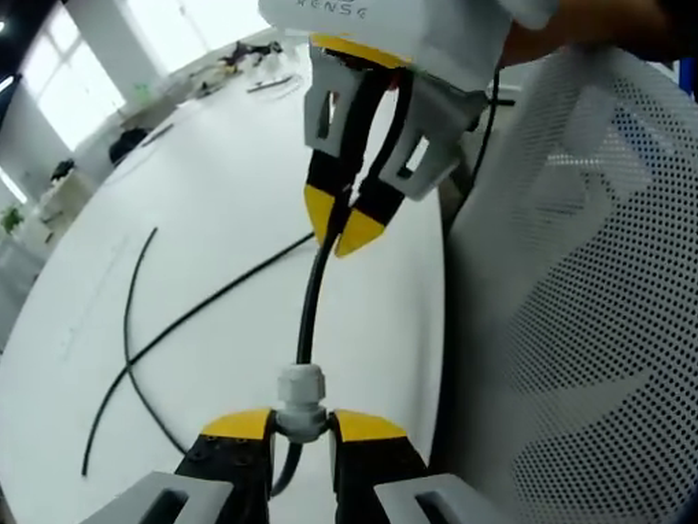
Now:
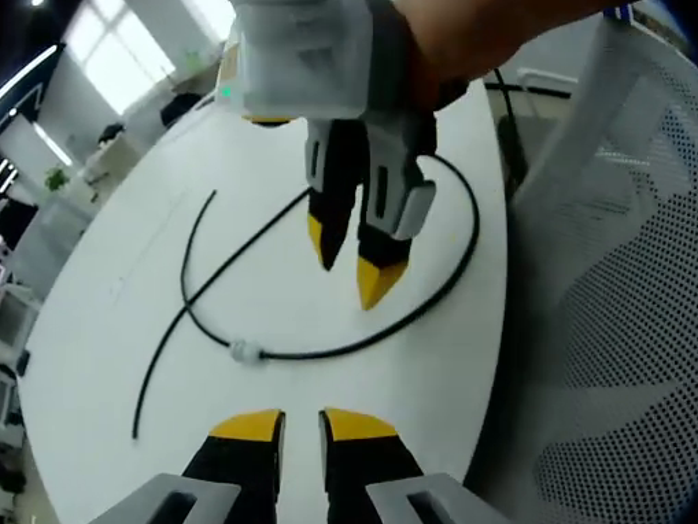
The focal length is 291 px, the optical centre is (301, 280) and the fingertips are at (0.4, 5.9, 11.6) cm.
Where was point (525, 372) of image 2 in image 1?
[474, 383]
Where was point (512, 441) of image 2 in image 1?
[467, 452]
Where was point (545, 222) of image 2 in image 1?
[493, 232]
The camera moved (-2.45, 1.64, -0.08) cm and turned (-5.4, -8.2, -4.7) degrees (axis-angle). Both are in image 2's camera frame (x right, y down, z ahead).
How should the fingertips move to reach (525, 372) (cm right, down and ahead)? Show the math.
Match in image 1: (474, 383)
Lens distortion: too large to triangulate
Depth: about 16.6 cm
Right of the camera: about 17.3 cm
Down from the camera: about 7.1 cm
From the fingertips = (right, down, depth) - fingertips = (17.3, 7.1, 16.6) - (0.4, 5.9, 11.6) = (16.9, 1.2, 5.0) cm
Between the fingers? no
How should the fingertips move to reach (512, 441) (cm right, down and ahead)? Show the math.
Match in image 1: (467, 452)
Lens distortion: too large to triangulate
Depth: about 14.6 cm
Right of the camera: about 15.5 cm
Down from the camera: about 11.8 cm
From the fingertips = (right, down, depth) - fingertips = (15.5, 11.8, 14.6) - (0.4, 5.9, 11.6) = (15.1, 5.9, 3.0) cm
Between the fingers? no
